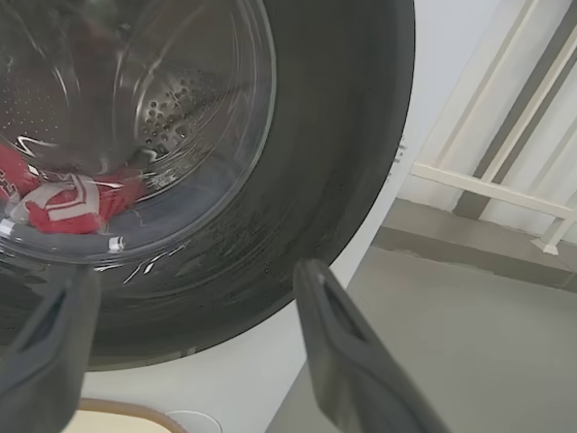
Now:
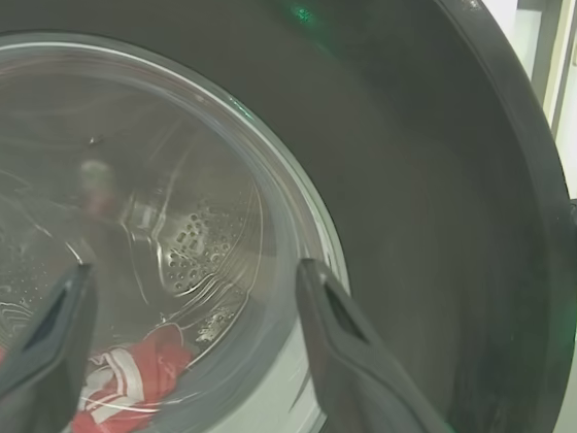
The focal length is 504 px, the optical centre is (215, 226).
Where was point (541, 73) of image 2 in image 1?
[545, 61]
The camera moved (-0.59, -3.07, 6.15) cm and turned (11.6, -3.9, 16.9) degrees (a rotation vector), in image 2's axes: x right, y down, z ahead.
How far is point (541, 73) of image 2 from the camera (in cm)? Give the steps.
Same point in image 1: (545, 61)
Lens distortion: too large to triangulate
Depth by eye ≈ 146.0 cm
